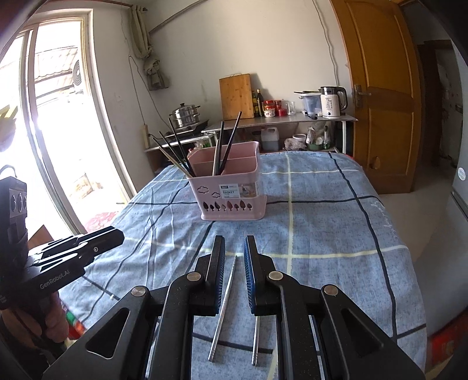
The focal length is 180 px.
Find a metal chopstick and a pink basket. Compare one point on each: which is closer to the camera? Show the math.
Metal chopstick: at (231, 276), depth ≈ 26.5 cm
Pink basket: at (231, 195), depth ≈ 36.1 cm
Comparison: 26.5 < 36.1
Answer: metal chopstick
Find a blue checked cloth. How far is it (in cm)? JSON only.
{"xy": [325, 229], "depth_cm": 29.8}
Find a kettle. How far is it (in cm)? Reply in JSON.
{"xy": [332, 107], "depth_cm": 100.0}
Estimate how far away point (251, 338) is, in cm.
17.2
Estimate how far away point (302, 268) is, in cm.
24.5
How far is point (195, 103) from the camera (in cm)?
168.1
